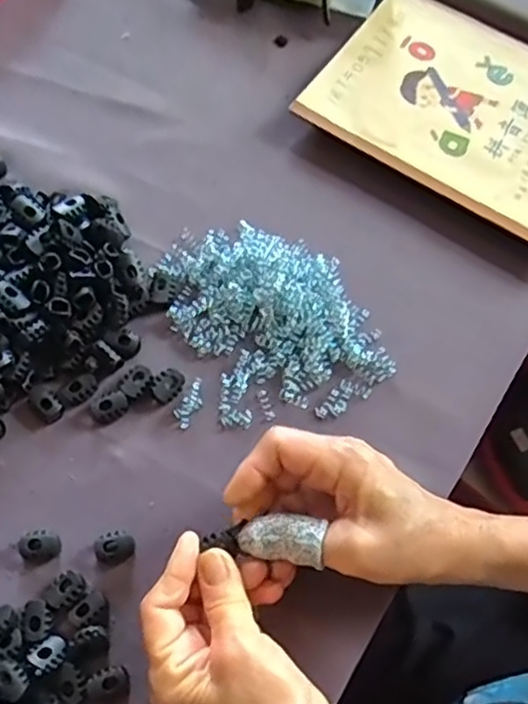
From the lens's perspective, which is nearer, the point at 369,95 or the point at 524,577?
the point at 524,577

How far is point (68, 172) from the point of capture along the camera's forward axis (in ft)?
1.530

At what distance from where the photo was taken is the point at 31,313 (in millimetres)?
394

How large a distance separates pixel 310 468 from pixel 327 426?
0.249 feet

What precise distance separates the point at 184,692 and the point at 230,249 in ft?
0.859

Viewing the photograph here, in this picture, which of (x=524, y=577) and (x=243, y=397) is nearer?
(x=524, y=577)

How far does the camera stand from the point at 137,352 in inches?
15.99

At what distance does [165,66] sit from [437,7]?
0.202 metres

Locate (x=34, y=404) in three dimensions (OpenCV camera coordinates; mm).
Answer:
(-138, 32, 387)

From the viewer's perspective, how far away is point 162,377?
39.4 cm

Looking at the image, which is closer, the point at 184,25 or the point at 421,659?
the point at 421,659

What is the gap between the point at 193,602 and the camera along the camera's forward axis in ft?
1.065

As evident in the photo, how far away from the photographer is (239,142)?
47.9 cm

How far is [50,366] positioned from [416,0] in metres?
0.377

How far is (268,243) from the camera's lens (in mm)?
423

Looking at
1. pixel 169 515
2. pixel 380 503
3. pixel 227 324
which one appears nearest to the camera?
pixel 380 503

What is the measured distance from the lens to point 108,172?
46.8 cm

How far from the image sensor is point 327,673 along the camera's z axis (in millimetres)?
326

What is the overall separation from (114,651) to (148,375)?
0.517 feet

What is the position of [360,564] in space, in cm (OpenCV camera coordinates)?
(4.5, 10.0, 30.5)

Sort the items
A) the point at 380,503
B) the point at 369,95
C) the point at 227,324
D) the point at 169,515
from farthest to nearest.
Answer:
the point at 369,95, the point at 227,324, the point at 169,515, the point at 380,503

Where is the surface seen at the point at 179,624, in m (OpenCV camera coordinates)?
(-0.040, 0.130, 0.302)

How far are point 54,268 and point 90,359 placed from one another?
0.197 feet
